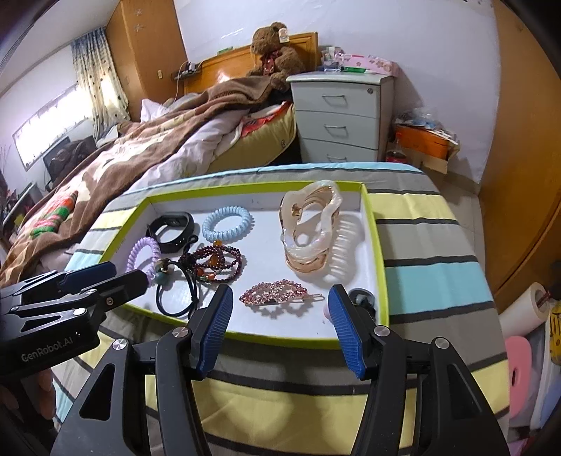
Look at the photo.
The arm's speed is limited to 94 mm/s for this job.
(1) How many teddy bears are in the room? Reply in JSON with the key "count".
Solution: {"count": 1}
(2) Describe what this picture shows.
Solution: A black gripper reaches over a green-rimmed white tray of hair ties and clips on a striped cloth, with a bed, a teddy bear and a grey drawer cabinet in the background.
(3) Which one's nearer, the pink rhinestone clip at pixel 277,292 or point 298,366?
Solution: Looks like point 298,366.
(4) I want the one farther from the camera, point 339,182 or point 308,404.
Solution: Point 339,182, by depth.
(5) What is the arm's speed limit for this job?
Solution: The arm's speed limit is 94 mm/s.
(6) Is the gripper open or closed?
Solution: It is open.
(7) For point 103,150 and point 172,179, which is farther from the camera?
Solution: It would be point 103,150.
